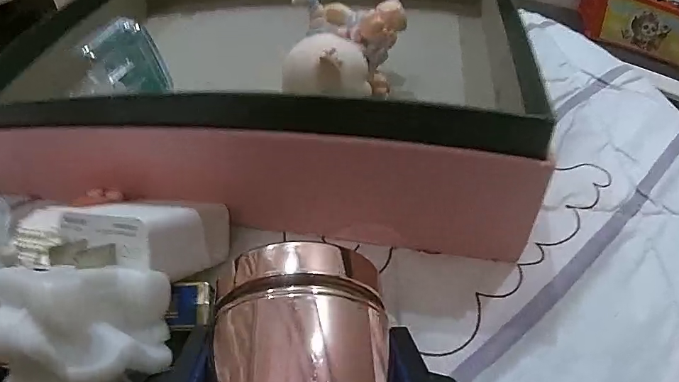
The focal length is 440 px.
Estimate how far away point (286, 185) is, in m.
0.143
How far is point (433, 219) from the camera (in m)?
0.136
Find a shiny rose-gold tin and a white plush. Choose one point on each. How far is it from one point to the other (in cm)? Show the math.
Shiny rose-gold tin: pixel (299, 346), depth ≈ 8.7 cm
White plush: pixel (71, 333), depth ≈ 8.4 cm
Gap in the image plane ≈ 4.9 cm
Depth gap = 8.7 - 8.4 = 0.3 cm
Total distance = sqrt(gap in the image plane^2 + depth gap^2) = sqrt(4.9^2 + 0.3^2) = 4.9 cm
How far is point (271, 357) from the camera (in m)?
0.087
